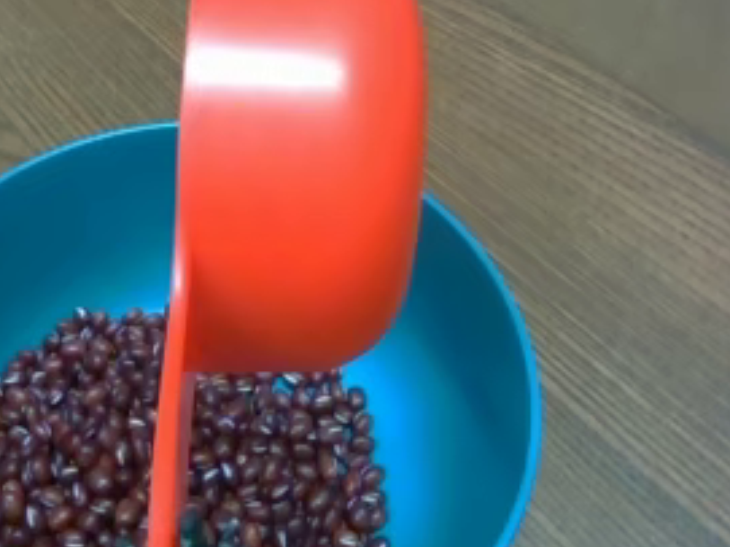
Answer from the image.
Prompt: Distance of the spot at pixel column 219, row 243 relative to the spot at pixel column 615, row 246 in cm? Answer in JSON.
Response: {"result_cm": 31.4}

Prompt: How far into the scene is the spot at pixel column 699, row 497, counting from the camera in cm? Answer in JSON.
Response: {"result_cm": 32.3}

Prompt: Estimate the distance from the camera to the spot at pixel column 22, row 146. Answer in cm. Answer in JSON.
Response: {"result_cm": 39.0}

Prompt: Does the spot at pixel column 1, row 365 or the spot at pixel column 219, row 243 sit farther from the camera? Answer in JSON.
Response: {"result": "spot at pixel column 1, row 365"}

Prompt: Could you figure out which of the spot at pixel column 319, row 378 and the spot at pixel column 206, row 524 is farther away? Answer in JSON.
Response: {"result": "spot at pixel column 319, row 378"}

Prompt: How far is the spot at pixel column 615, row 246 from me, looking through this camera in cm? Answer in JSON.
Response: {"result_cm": 39.1}

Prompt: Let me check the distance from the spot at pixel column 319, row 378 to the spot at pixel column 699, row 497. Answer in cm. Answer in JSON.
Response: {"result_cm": 14.1}

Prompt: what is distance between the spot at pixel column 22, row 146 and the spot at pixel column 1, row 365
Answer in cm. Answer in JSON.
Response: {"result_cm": 16.5}

